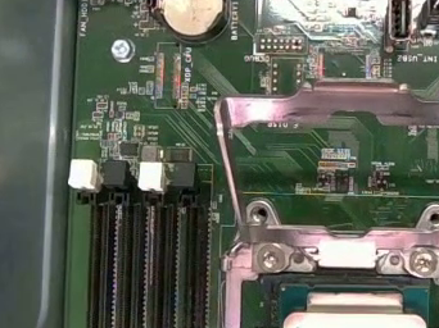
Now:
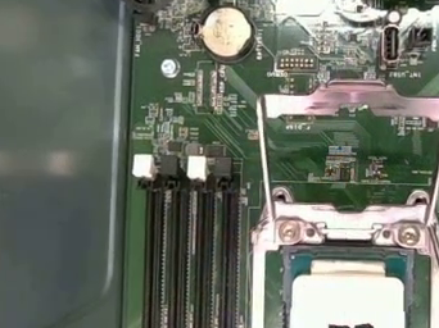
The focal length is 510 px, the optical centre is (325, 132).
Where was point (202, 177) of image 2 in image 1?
[157, 188]
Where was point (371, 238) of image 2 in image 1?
[375, 266]
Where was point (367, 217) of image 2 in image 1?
[371, 239]
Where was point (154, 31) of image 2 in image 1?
[104, 5]
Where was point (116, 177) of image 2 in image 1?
[52, 188]
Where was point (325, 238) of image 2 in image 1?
[317, 266]
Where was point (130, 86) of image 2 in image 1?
[74, 74]
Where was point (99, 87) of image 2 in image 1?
[26, 74]
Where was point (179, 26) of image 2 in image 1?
out of view
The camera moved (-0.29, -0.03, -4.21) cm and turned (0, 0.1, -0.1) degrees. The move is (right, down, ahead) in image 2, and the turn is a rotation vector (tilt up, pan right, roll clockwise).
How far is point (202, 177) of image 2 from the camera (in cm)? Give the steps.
Same point in image 1: (157, 188)
Lens distortion: small
Corrected for the turn = (157, 188) rotated by (0, -0.1, 0.1) degrees = (156, 188)
Parallax in x = 156 − 202 = -46 px
Pixels from centre = 156 − 325 = -169 px
Depth = (focal length × move right − pixels from centre × move ahead) ÷ parallax = (510 × (-0.29) − (-169) × (-4.21)) ÷ (-46) = (-147.9 − 711.49) ÷ (-46) = -859.39 ÷ (-46) = 18.7 cm
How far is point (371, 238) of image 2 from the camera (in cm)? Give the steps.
Same point in image 1: (375, 266)
Lens distortion: small
Corrected for the turn = (375, 266) rotated by (0, -0.1, 0.1) degrees = (374, 266)
Parallax in y = 266 − 238 = 28 px
Pixels from centre = 266 − 132 = 134 px
Depth = (focal length × move down − pixels from centre × move ahead) ÷ parallax = (510 × (-0.03) − 134 × (-4.21)) ÷ 28 = (-15.3 − (-564.14)) ÷ 28 = 548.84 ÷ 28 = 19.6 cm
